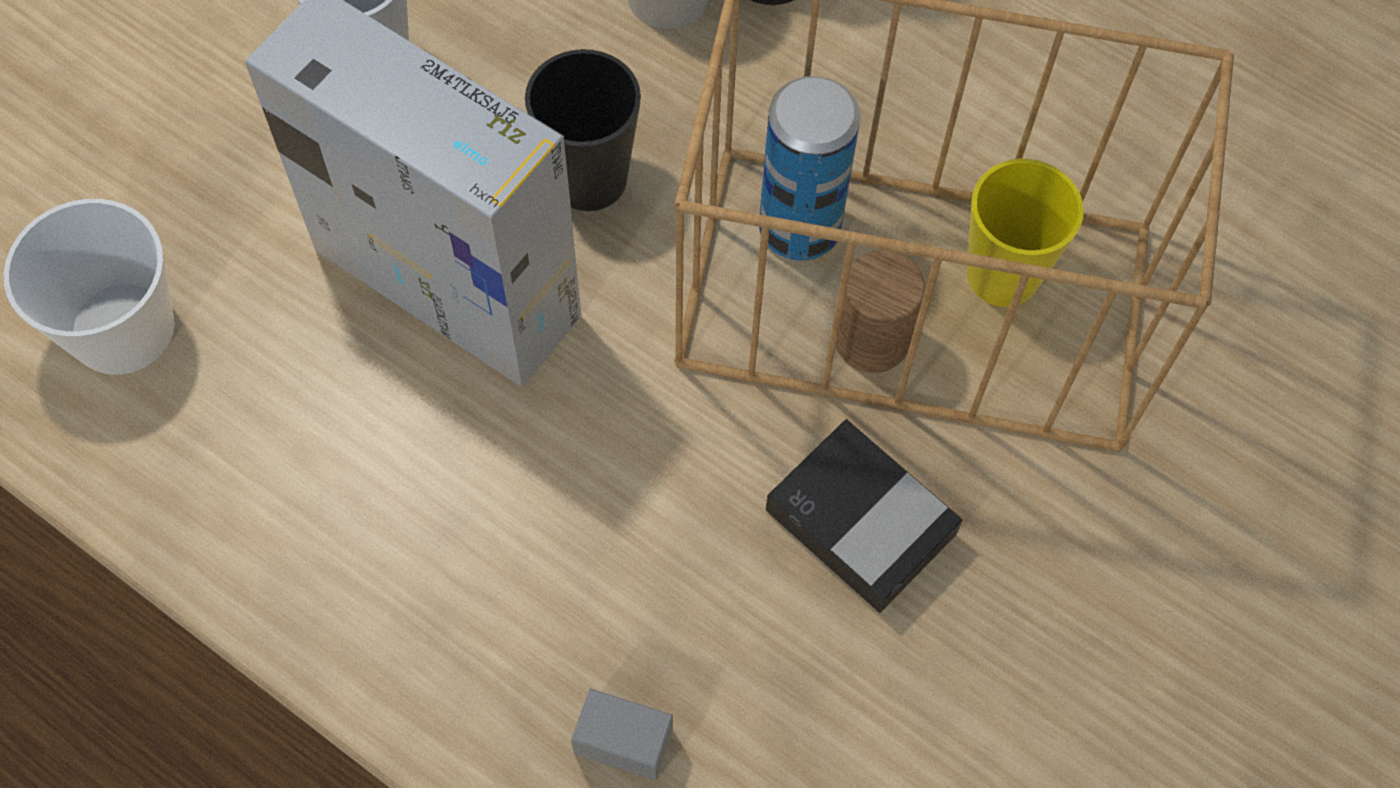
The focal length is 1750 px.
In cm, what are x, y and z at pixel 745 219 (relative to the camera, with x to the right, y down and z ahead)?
(2.4, -9.0, 90.5)

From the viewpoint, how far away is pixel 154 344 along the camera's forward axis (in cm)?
106.1

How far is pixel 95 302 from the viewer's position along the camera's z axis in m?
1.091

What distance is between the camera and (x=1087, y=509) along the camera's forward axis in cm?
104.8

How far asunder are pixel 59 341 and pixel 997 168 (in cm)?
56.0

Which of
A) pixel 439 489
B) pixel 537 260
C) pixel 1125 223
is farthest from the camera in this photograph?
pixel 1125 223

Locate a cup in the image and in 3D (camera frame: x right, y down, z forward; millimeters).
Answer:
(586, 113), at (-72, -179, 1116)

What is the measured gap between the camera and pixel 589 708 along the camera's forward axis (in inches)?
37.70

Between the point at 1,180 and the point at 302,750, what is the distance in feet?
2.832

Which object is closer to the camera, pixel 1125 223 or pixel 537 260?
pixel 537 260

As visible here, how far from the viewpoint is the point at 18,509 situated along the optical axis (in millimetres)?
1935

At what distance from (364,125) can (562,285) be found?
173mm

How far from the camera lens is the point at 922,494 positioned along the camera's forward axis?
1.021 metres

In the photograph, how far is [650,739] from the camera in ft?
3.120

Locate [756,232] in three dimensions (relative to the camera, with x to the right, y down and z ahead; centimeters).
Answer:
(3.6, -10.4, 112.4)

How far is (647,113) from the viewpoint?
3.809ft

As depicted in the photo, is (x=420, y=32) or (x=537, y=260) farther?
(x=420, y=32)

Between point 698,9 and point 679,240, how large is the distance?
0.301 m
